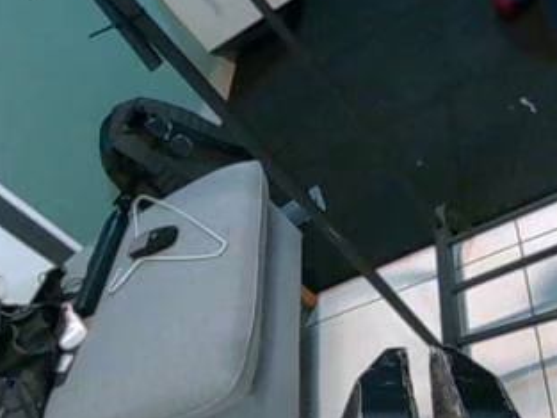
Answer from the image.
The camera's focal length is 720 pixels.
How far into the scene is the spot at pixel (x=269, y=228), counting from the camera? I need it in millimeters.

about 1246 millimeters

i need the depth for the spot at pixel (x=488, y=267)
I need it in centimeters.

about 119.4 centimeters

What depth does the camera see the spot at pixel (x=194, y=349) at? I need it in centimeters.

about 101.7 centimeters

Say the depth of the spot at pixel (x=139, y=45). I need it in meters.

about 0.720 meters

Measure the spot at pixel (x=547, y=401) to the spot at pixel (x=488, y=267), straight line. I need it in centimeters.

about 27.6 centimeters

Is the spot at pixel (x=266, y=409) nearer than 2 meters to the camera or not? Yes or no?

yes

